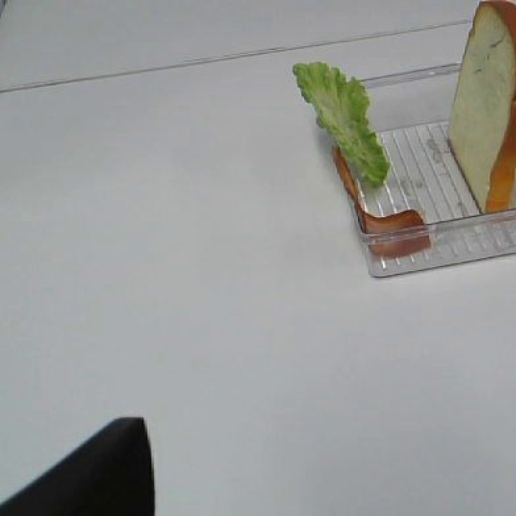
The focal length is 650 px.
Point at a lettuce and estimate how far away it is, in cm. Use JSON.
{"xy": [344, 121], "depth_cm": 53.1}
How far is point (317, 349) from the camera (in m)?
0.44
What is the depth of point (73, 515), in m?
0.09
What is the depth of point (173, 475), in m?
0.38
